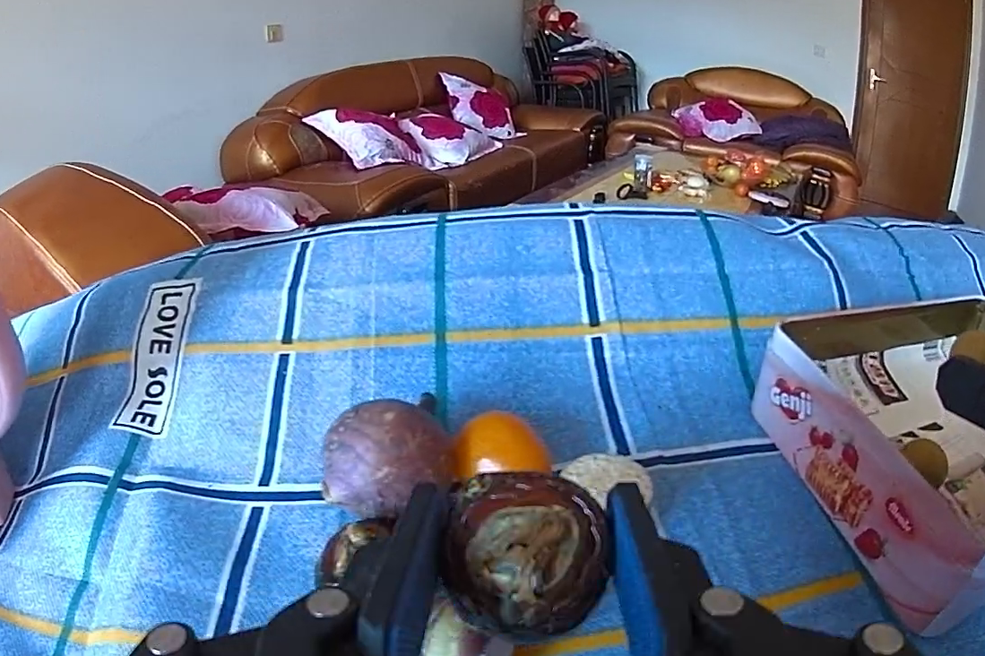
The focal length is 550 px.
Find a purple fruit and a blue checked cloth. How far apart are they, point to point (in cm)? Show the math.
Purple fruit: at (383, 453), depth ≈ 17.4 cm
Blue checked cloth: at (450, 305), depth ≈ 27.4 cm
Difference in the image plane ≈ 5.9 cm
Depth difference = 27.4 - 17.4 = 10.0 cm
Straight-line distance = √(difference in the image plane² + depth difference²) = √(5.9² + 10.0²) = 11.6 cm
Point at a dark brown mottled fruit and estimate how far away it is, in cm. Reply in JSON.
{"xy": [527, 554], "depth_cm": 9.8}
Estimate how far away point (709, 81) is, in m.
3.23
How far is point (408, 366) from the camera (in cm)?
25.6
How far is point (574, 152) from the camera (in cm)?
292.7
